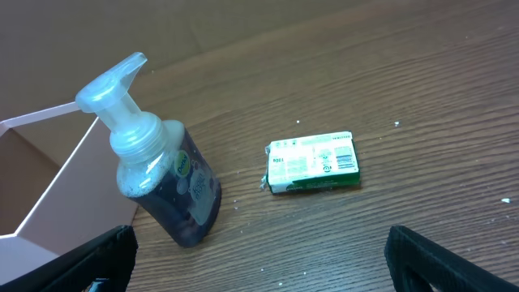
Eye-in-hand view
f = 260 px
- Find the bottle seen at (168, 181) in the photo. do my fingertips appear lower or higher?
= lower
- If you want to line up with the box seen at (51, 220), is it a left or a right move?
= left
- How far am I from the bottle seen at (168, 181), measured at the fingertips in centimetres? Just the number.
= 13.4
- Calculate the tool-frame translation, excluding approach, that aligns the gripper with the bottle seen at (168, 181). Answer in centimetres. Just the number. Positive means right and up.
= -7.1, -4.2
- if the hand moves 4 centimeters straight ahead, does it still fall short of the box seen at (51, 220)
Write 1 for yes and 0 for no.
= 1
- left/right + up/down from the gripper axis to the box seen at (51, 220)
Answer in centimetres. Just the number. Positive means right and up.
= -16.2, -6.8
